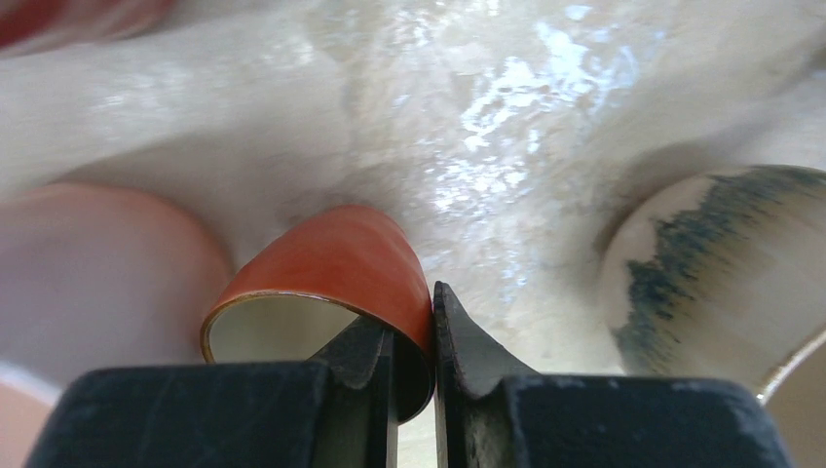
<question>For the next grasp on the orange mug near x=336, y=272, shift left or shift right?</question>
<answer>Left.</answer>
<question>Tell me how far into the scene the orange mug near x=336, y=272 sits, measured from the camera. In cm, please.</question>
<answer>10.9 cm.</answer>
